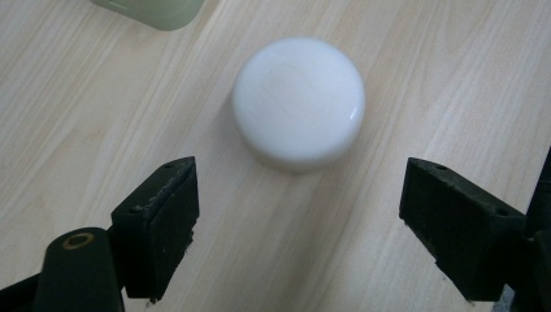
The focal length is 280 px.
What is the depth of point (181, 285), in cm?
15.5
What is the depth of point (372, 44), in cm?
17.0
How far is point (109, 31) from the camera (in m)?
0.185
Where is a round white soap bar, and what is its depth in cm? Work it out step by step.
Pixel: (299, 103)
Endpoints: (239, 73), (357, 132)
Size in the image = √((357 − 239)² + (132 − 73)²) = 132 px
Real size ≈ 6.4 cm
Depth = focal length × real size / size in the image = 280 × 6.4 / 132 = 13.6 cm
